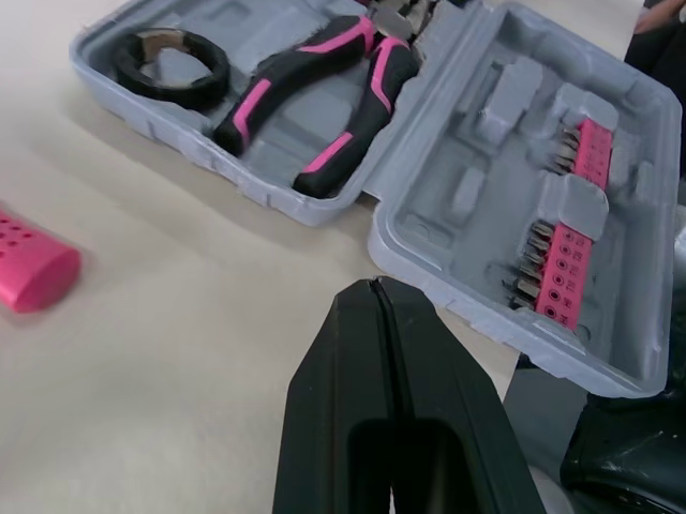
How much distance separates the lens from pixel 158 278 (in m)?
0.14

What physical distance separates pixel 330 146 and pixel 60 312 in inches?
4.31

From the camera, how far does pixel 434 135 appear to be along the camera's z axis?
0.18 meters

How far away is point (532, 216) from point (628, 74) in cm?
13.6

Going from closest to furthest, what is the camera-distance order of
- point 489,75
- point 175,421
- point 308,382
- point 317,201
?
1. point 308,382
2. point 175,421
3. point 317,201
4. point 489,75

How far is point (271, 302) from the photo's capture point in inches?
5.82

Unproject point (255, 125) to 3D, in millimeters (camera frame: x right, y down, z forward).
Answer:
(-33, -53, 169)

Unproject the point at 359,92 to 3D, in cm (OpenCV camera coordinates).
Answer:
(1.1, -7.8, 20.1)

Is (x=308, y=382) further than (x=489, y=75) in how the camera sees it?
No

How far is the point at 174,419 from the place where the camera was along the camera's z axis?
12.4cm

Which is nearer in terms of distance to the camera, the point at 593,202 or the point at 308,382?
the point at 308,382

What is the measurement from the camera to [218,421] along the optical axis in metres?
0.13

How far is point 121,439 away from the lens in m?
0.12

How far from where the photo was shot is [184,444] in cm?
12.2

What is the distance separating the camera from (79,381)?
0.405ft

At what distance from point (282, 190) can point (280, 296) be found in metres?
0.04

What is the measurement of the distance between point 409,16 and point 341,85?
0.07m

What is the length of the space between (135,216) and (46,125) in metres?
0.05

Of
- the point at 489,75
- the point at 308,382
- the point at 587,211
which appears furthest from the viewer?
the point at 489,75

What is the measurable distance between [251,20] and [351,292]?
0.575 ft

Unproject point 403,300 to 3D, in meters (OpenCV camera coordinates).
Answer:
(0.012, 0.008, 0.080)

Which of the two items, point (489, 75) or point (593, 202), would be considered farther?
point (489, 75)

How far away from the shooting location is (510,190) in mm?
189
